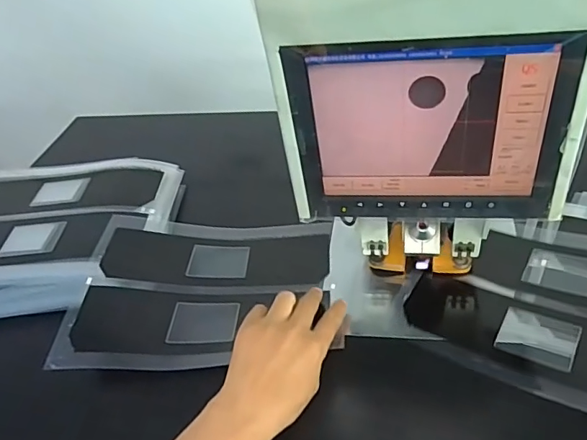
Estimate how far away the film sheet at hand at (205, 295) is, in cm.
55.4
